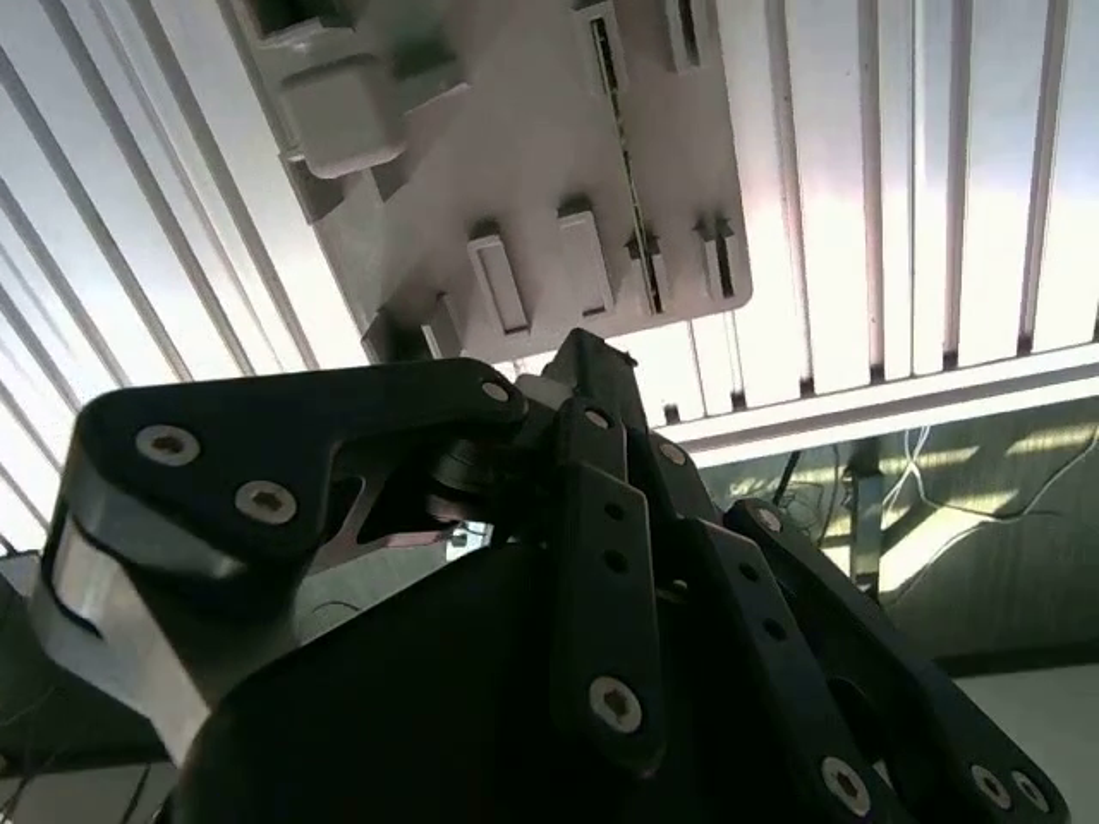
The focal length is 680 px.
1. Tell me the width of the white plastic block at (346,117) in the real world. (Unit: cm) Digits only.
3.2
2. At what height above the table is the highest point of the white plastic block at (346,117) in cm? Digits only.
14.4
